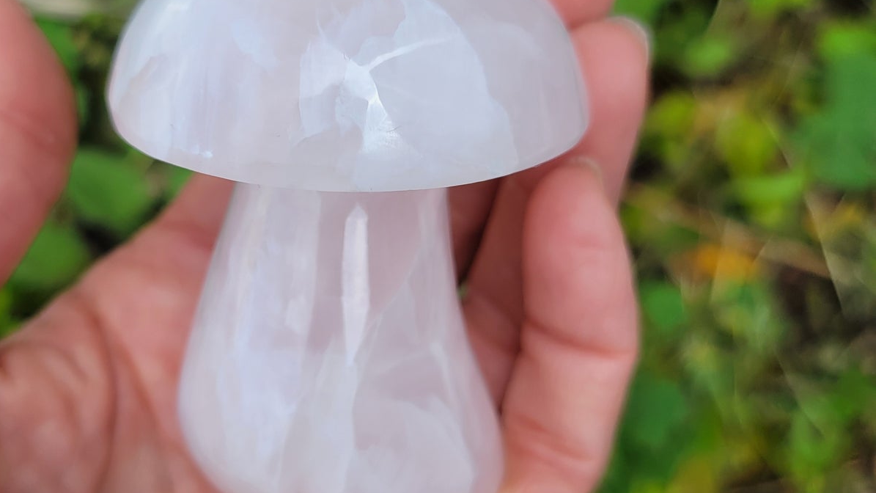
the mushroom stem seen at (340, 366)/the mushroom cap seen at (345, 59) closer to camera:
The mushroom cap
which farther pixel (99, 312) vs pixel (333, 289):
Pixel (99, 312)
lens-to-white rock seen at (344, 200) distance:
19cm
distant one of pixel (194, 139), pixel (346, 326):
Pixel (346, 326)
